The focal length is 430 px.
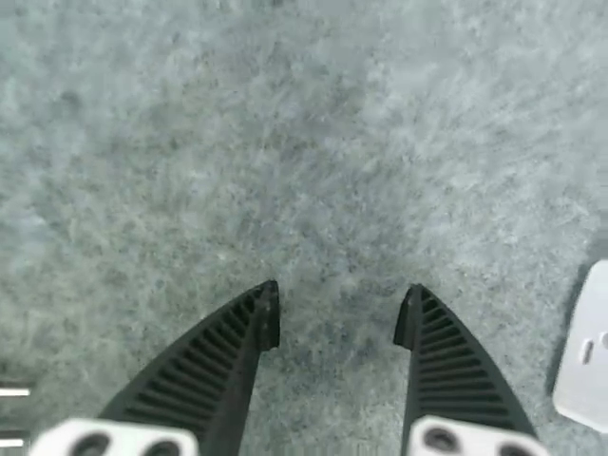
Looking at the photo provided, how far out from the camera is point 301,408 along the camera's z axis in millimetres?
126

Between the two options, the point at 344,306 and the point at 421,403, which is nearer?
the point at 421,403

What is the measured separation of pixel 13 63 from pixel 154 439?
0.112 meters

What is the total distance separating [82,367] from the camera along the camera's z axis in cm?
11.8

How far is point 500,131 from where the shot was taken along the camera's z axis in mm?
142

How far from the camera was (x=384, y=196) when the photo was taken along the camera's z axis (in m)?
0.134

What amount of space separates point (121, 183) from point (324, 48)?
0.242 ft

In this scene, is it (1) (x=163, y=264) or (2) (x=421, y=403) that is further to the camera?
(1) (x=163, y=264)

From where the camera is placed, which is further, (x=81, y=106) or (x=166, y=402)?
(x=81, y=106)

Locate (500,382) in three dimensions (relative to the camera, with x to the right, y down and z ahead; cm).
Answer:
(3.7, 3.0, 8.4)

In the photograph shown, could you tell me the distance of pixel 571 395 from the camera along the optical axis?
127 millimetres

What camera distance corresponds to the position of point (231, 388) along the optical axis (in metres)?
0.089

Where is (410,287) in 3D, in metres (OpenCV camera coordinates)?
(0.029, 0.018, 0.128)

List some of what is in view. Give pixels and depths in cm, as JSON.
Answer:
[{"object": "bare grey tabletop", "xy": [285, 142], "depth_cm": 13.1}]

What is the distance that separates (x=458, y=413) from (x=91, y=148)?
0.375 feet

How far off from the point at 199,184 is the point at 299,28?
0.190ft

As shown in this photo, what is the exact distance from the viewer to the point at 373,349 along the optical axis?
130 mm

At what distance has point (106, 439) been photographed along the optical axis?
7.2 centimetres
